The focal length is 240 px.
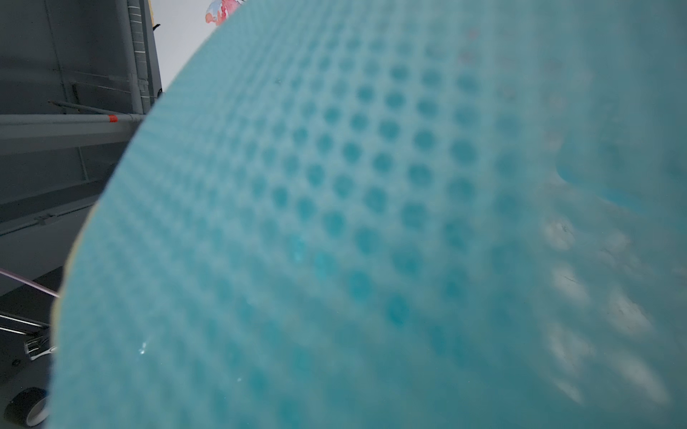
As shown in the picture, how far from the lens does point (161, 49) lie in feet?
1.968

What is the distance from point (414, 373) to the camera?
0.050 m

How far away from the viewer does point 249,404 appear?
0.059m

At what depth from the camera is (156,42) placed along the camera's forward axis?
0.594 meters

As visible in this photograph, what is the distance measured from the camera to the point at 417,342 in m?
0.052
